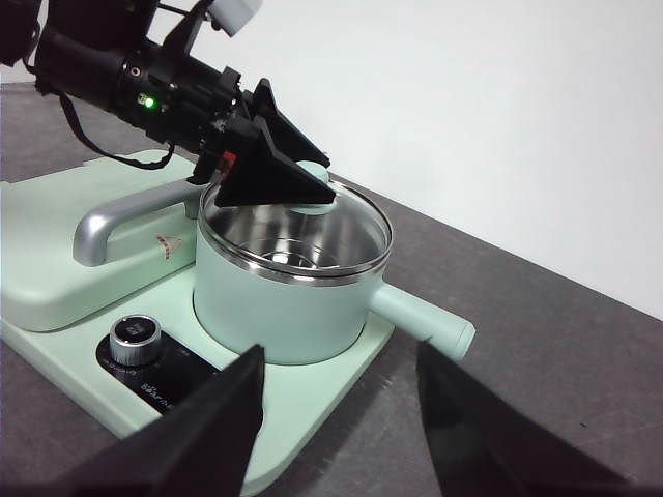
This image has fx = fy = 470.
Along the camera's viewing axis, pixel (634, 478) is 16.3 in out.
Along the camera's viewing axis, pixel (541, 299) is 24.9 in out.
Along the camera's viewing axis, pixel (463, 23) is 25.4 in out.
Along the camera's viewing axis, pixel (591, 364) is 21.2 in out.
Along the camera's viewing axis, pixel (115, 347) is 12.6 in out.
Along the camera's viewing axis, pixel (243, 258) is 12.5 in out.
